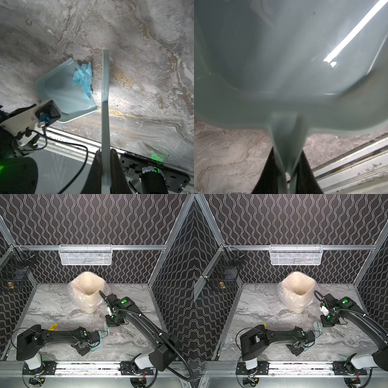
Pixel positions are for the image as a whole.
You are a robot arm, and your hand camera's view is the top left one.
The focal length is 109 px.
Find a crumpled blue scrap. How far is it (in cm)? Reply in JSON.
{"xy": [83, 80], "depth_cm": 25.7}
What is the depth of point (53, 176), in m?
0.401
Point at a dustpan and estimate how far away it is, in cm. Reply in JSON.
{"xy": [56, 87], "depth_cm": 27.9}
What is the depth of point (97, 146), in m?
0.325
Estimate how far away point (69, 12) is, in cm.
21.6
